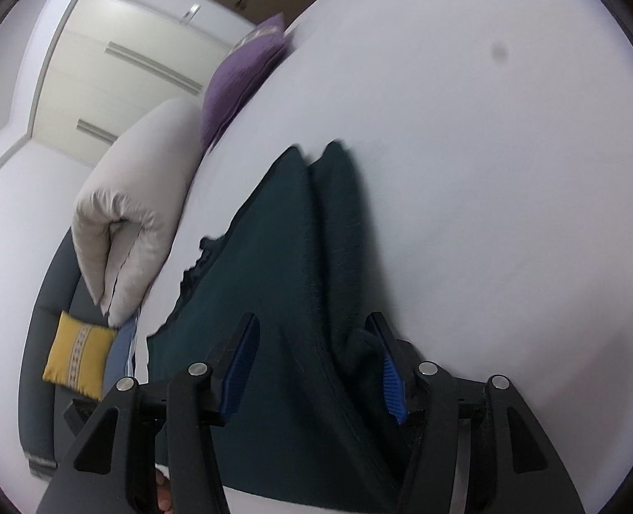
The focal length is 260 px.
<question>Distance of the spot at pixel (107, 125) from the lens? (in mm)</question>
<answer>around 1560 mm</answer>
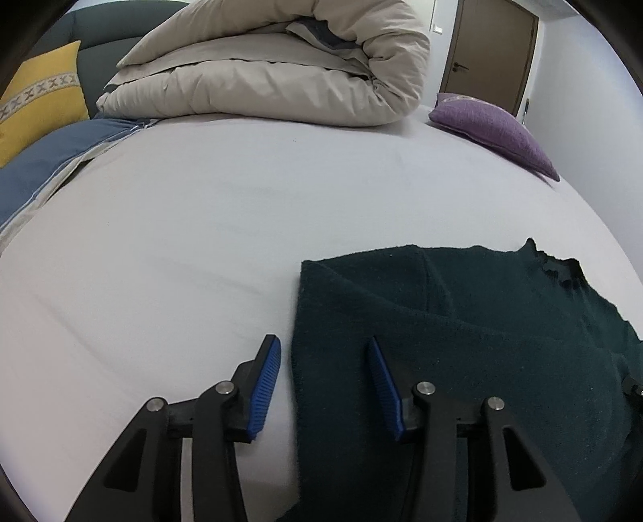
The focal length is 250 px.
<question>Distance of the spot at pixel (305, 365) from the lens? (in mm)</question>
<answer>around 110 mm</answer>
